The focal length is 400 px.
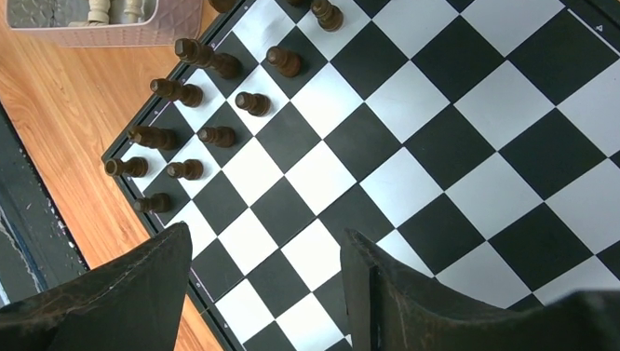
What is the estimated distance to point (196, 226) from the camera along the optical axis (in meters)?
0.30

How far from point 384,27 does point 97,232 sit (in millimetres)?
306

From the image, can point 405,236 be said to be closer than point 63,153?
Yes

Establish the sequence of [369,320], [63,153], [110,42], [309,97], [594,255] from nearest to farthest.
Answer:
1. [369,320]
2. [594,255]
3. [309,97]
4. [110,42]
5. [63,153]

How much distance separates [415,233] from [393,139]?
0.191ft

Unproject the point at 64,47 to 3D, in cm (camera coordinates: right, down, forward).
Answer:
(-23.5, -12.3, 36.7)

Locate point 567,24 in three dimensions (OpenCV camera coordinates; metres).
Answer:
(0.133, -0.078, 0.218)

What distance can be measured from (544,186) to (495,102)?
52mm

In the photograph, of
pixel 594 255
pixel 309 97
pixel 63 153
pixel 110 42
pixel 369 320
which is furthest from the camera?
pixel 63 153

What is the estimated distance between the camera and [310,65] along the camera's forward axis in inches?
10.44

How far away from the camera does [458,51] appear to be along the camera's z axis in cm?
23.5

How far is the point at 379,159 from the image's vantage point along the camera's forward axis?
25.1 centimetres

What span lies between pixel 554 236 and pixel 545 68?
8.9 centimetres

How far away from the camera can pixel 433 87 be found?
240 mm

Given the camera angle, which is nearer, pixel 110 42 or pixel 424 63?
pixel 424 63

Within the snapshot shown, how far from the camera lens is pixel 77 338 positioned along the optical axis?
0.06m

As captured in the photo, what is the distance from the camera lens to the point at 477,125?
23.3 centimetres

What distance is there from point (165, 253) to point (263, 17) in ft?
0.69

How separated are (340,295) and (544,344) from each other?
0.23m

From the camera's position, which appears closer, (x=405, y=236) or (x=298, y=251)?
(x=405, y=236)

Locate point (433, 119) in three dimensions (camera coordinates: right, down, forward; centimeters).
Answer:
(7.1, -3.2, 24.0)

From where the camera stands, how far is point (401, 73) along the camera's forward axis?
0.807 ft

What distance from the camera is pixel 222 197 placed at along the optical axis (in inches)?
11.39
